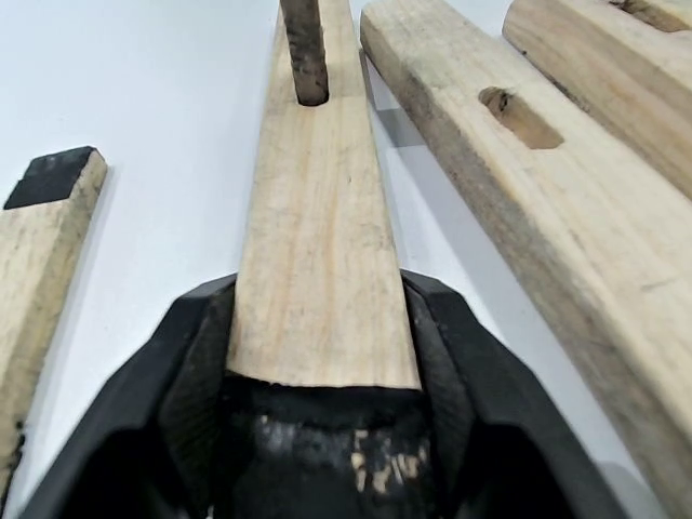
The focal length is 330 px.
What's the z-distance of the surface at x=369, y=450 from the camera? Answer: 6.5cm
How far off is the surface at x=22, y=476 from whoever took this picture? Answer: 7.9cm
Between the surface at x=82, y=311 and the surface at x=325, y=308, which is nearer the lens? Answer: the surface at x=325, y=308
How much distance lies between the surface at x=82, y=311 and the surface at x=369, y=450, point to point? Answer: 10.0cm
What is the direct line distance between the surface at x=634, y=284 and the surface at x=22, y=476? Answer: 15.2cm
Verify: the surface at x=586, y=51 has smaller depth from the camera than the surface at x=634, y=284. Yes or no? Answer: no
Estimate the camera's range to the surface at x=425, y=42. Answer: 14.5cm
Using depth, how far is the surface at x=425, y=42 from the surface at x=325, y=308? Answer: 13.5cm
